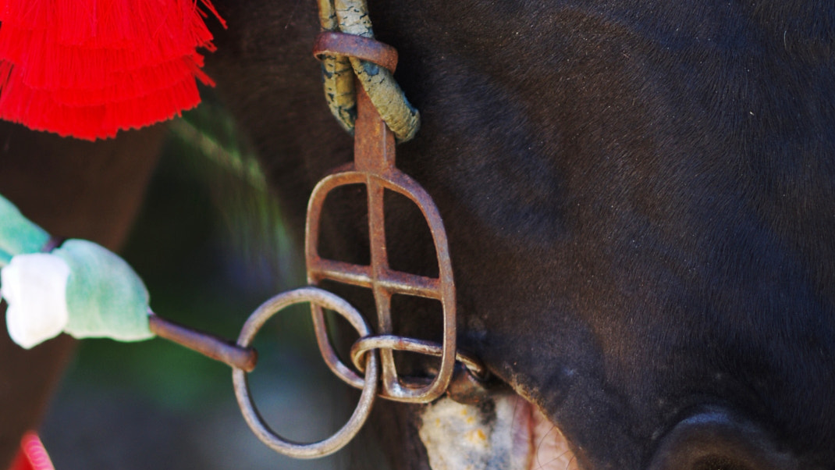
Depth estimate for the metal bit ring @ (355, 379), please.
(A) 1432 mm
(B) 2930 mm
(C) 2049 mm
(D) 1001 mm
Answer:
(D) 1001 mm
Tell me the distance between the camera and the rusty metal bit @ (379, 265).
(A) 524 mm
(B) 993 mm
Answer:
(B) 993 mm
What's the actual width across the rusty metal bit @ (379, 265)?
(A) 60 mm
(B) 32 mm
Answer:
(A) 60 mm
